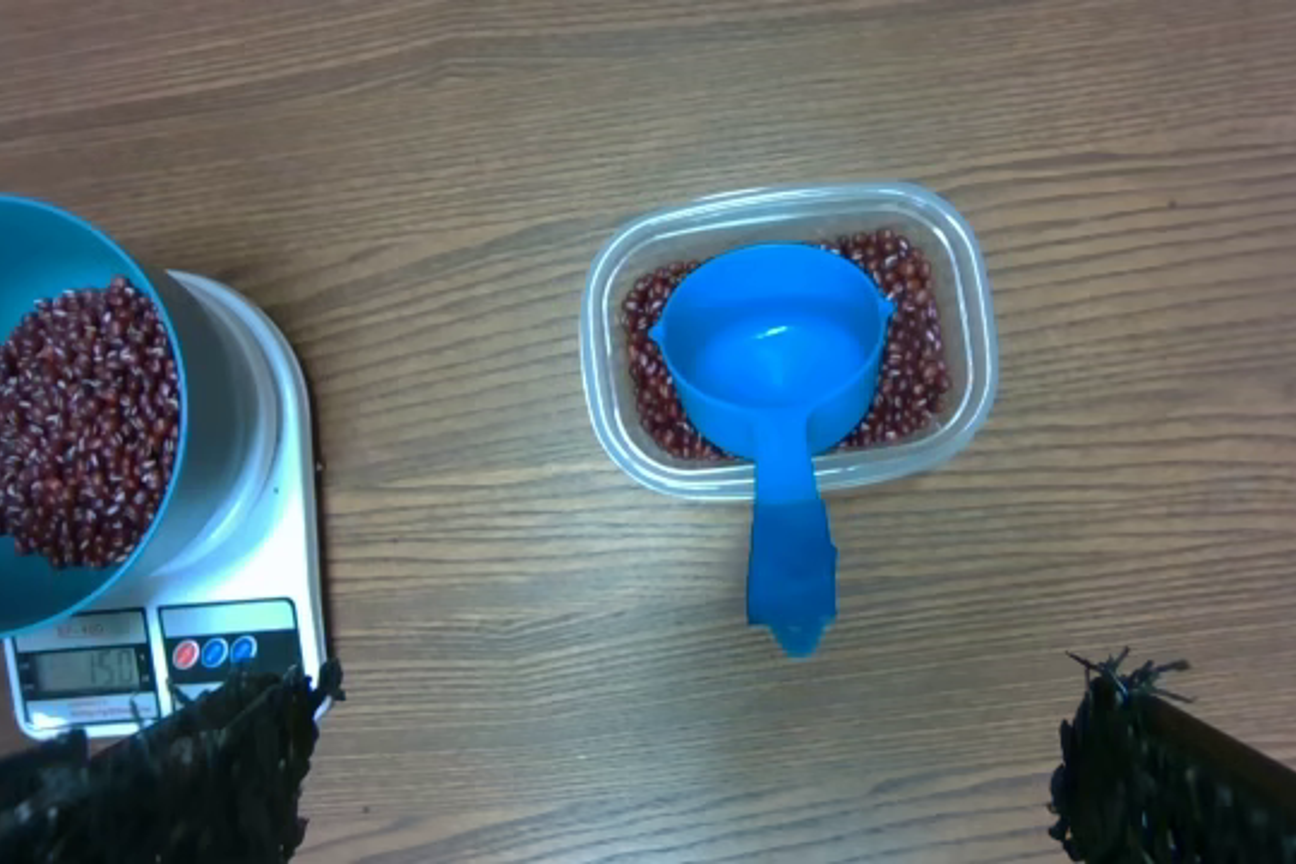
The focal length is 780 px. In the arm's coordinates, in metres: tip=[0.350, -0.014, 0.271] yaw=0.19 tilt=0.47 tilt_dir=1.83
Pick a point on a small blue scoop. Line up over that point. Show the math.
Small blue scoop: at (771, 325)
Going straight down, the gripper lands at: (722, 523)
Gap right in the image ≈ 0.021 m
Gap up in the image ≈ 0.088 m
Image right, in the arm's axes = (cos(yaw), sin(yaw)) = (cos(0.19), sin(0.19)) = (0.982, 0.189)
Image up, in the arm's axes = (-sin(yaw), cos(yaw)) = (-0.189, 0.982)
Move = gap right × image right + gap up × image up = 0.021 × (0.982, 0.189) + 0.088 × (-0.189, 0.982) = (0.004, 0.090) m
New position = tip + move = (0.350, -0.014) + (0.004, 0.090) = (0.354, 0.076) m
Length of the move = √(0.004² + 0.090²) = 0.090 m
Lined up to begin with (within 0.02 m)? 0.090 ≥ 0.02, so no
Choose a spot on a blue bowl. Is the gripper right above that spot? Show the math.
Blue bowl: at (20, 253)
Going straight down, the gripper lands at: (722, 523)
Gap right in the image ≈ -0.296 m
Gap up in the image ≈ 0.116 m
Image right, in the arm's axes = (cos(yaw), sin(yaw)) = (cos(0.19), sin(0.19)) = (0.982, 0.189)
Image up, in the arm's axes = (-sin(yaw), cos(yaw)) = (-0.189, 0.982)
Move = gap right × image right + gap up × image up = -0.296 × (0.982, 0.189) + 0.116 × (-0.189, 0.982) = (-0.313, 0.058) m
New position = tip + move = (0.350, -0.014) + (-0.313, 0.058) = (0.037, 0.044) m
Length of the move = √((-0.313)² + 0.058²) = 0.318 m
Lined up (within 0.02 m)? 0.318 ≥ 0.02, so no
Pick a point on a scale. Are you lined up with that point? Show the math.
Scale: at (212, 615)
Going straight down, the gripper lands at: (722, 523)
Gap right in the image ≈ -0.241 m
Gap up in the image ≈ -0.045 m
Image right, in the arm's axes = (cos(yaw), sin(yaw)) = (cos(0.19), sin(0.19)) = (0.982, 0.189)
Image up, in the arm's axes = (-sin(yaw), cos(yaw)) = (-0.189, 0.982)
Move = gap right × image right + gap up × image up = -0.241 × (0.982, 0.189) + (-0.045) × (-0.189, 0.982) = (-0.228, -0.090) m
New position = tip + move = (0.350, -0.014) + (-0.228, -0.090) = (0.122, -0.104) m
Length of the move = √((-0.228)² + (-0.090)²) = 0.245 m
Lined up (within 0.02 m)? 0.245 ≥ 0.02, so no
